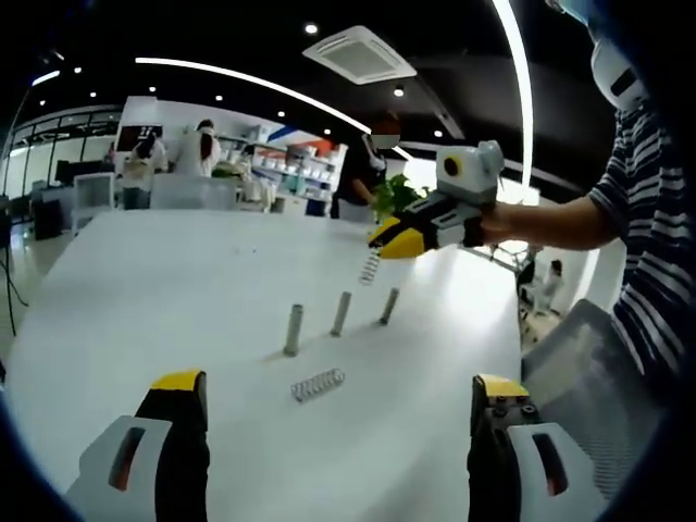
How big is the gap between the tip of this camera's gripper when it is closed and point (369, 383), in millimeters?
122

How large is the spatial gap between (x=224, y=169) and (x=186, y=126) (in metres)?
2.245

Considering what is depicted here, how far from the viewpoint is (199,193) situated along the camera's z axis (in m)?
0.929

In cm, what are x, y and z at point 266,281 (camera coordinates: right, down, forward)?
(-13.6, 2.2, 39.0)

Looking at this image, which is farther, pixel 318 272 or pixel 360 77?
pixel 360 77

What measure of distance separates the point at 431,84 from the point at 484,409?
3756 millimetres

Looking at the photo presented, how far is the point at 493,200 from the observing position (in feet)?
0.769

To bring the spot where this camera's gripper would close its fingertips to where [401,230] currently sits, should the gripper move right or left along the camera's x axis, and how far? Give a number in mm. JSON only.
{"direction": "right", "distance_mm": 62}

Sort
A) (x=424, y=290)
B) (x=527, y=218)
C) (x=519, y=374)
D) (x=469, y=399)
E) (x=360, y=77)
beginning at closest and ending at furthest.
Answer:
(x=469, y=399) < (x=527, y=218) < (x=519, y=374) < (x=424, y=290) < (x=360, y=77)

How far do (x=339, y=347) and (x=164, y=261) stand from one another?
360 mm

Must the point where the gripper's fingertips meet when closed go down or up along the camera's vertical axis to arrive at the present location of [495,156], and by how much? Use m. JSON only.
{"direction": "up", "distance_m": 0.185}

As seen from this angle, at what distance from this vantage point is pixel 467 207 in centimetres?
23.8

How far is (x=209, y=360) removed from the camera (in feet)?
0.608

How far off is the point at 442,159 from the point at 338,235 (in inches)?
29.95

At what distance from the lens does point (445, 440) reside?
6.04 inches

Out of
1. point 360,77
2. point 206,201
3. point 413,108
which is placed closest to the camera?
point 206,201

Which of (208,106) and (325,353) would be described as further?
(208,106)

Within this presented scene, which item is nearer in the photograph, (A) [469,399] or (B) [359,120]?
(A) [469,399]

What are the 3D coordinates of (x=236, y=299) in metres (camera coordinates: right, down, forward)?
(-0.156, 0.045, 0.306)

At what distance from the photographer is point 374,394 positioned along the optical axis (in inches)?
8.08

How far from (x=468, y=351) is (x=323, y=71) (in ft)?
13.177

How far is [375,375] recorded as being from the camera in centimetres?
23.3

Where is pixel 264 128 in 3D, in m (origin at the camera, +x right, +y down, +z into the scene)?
(-1.767, -3.103, 4.216)

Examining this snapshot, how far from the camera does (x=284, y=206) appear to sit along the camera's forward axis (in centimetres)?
300.1

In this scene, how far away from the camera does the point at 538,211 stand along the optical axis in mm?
225

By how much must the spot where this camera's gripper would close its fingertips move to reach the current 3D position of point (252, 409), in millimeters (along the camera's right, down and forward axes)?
(-79, 57, 38)

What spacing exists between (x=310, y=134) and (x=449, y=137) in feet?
10.343
